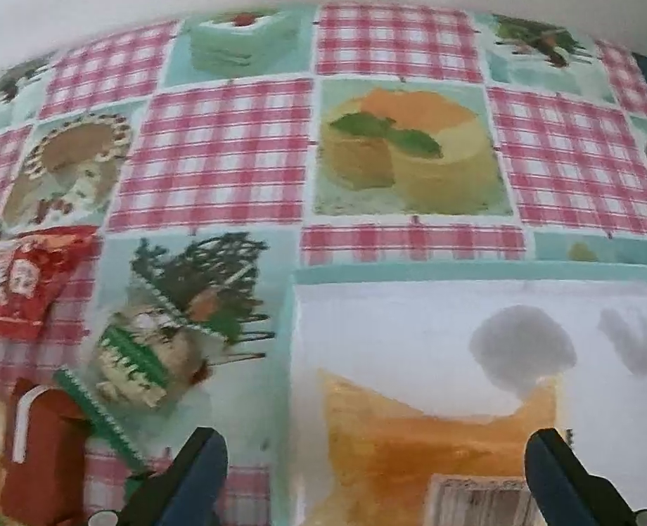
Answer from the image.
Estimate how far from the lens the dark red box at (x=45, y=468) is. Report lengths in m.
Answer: 0.156
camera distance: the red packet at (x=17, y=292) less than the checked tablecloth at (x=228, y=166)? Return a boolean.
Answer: True
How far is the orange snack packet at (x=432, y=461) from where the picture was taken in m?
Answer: 0.131
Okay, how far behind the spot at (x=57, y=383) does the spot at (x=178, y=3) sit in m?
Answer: 0.148
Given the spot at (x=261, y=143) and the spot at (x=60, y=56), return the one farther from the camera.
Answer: spot at (x=60, y=56)
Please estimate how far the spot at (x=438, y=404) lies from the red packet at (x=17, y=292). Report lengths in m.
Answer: 0.219
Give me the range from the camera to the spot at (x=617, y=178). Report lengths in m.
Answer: 0.247
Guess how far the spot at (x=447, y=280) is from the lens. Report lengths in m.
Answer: 0.196
